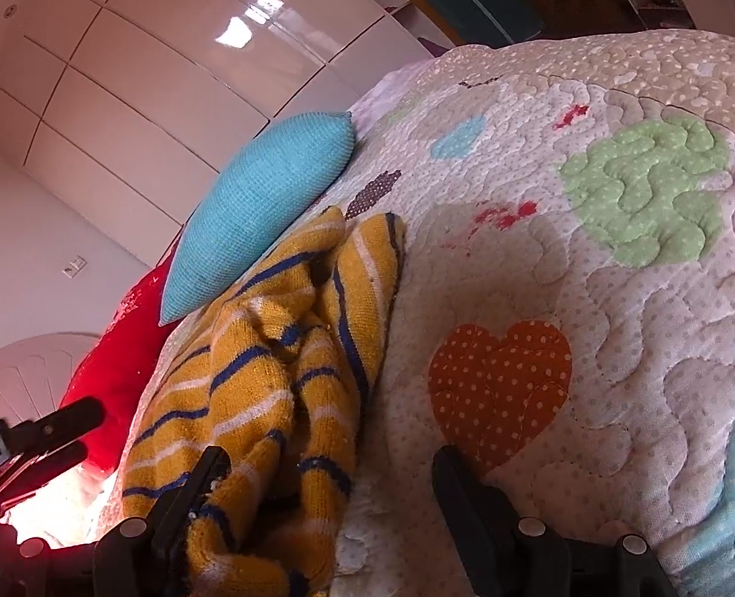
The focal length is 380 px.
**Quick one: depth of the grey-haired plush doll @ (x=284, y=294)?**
Grey-haired plush doll not found.

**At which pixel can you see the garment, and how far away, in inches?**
(x=277, y=371), 5.3 inches

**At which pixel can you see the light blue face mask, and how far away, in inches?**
Not in view.

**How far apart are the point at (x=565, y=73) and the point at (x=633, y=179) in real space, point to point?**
About 5.4 inches.

